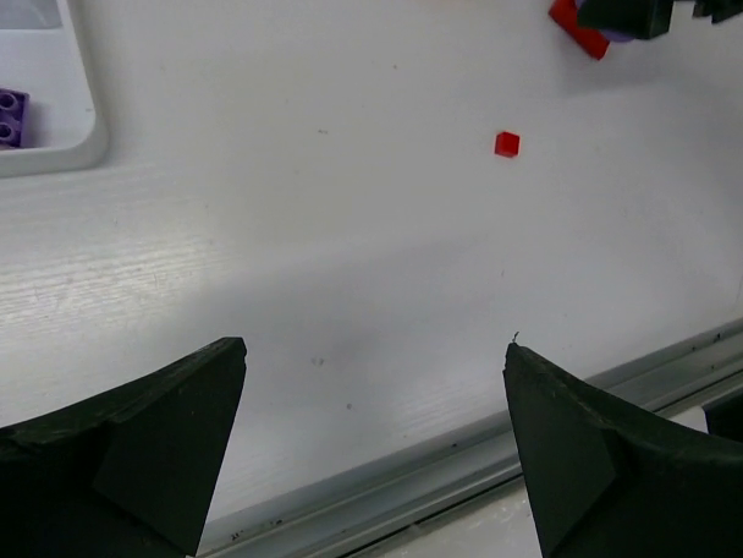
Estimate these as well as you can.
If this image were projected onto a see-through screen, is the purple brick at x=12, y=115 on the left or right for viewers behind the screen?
right
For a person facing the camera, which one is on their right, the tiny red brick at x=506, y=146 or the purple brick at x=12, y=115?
the purple brick
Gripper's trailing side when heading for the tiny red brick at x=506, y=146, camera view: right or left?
left
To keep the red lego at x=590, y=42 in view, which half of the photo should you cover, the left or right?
left
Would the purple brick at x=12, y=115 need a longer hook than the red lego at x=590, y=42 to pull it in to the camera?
no
